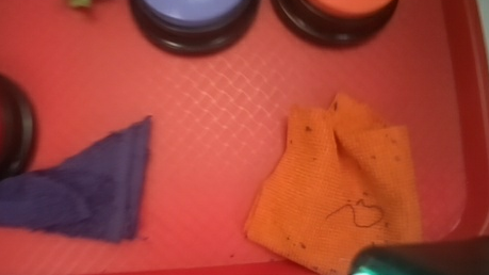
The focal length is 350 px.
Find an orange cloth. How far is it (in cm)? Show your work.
Location: (337, 197)
Edges: (279, 163), (420, 221)
Size in the image = √((420 - 279)² + (221 - 163)²) = 152 px
Real size ≈ 8.5 cm
Distance from the camera = focal length · real size / size in the image = 350 · 8.5 / 152 = 19.6 cm
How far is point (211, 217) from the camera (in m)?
0.227
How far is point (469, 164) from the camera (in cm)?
22.7
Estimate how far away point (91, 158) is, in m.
0.220
